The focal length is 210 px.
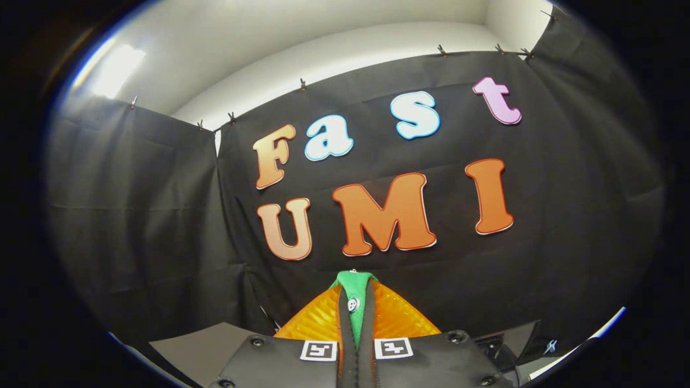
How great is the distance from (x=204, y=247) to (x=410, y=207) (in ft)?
3.501

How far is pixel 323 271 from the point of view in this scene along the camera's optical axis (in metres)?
0.887

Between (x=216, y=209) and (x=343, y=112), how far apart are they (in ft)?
3.143

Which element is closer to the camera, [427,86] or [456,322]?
[456,322]

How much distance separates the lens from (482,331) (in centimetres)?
56.3

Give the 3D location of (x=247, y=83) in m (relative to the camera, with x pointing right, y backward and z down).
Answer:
(-0.971, -1.657, -1.239)

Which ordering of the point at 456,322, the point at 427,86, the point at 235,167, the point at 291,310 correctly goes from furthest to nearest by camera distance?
the point at 235,167 > the point at 291,310 > the point at 427,86 > the point at 456,322

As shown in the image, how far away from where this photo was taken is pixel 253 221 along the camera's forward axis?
3.572 feet

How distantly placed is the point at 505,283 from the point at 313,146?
108.3 cm

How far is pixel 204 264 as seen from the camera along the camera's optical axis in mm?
902

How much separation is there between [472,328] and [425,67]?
1.389m

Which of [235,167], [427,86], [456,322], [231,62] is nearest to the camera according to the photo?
[456,322]

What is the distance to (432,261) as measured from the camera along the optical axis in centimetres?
70.4

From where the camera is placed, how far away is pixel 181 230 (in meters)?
0.873

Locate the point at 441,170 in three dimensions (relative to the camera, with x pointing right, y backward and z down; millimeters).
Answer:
(360, -736, -101)

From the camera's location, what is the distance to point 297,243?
95.0cm

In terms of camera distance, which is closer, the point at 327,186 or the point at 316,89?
the point at 327,186

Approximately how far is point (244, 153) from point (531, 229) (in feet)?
4.980

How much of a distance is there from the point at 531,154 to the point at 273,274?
4.544 feet

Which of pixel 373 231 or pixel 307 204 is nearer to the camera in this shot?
pixel 373 231

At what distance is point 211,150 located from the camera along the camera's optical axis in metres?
1.255

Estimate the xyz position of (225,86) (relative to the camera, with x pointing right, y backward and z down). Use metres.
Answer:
(-1.339, -1.799, -1.363)

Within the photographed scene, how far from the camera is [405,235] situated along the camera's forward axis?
75.6 cm
